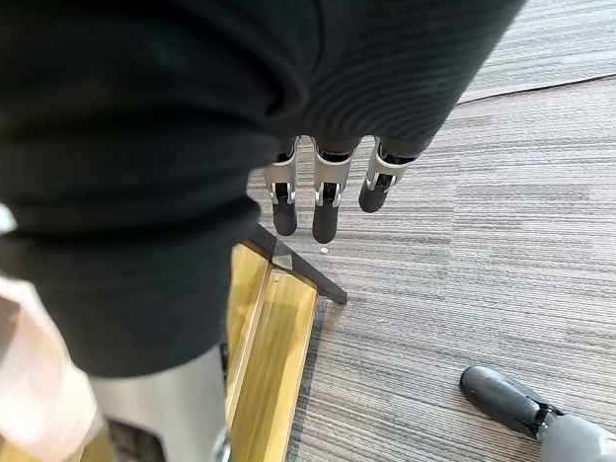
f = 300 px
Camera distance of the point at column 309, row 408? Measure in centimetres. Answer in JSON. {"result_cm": 55.7}
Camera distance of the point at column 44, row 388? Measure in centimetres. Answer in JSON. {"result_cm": 18.3}
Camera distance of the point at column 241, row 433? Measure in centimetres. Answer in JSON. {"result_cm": 45.9}
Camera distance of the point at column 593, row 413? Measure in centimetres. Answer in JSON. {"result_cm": 40.8}
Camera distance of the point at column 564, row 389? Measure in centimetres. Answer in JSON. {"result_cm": 43.1}
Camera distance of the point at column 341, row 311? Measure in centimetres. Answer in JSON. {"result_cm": 60.3}
